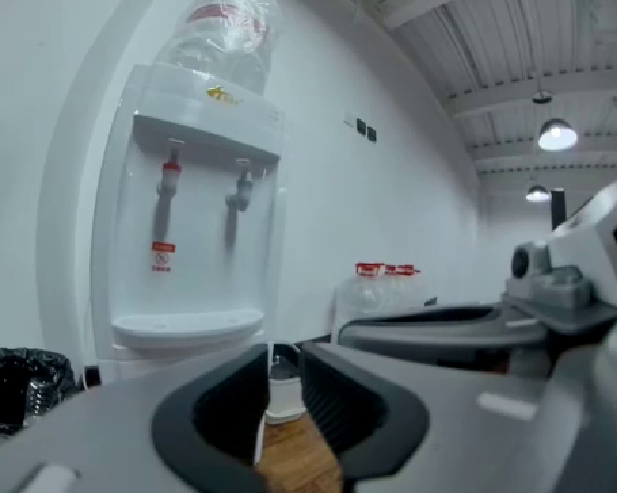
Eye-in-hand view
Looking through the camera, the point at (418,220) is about 172.1cm away.
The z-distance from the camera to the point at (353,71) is 118.6cm.
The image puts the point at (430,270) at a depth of 195.7cm.
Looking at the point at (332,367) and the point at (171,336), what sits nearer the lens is the point at (332,367).
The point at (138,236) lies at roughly 21.9cm from the camera.
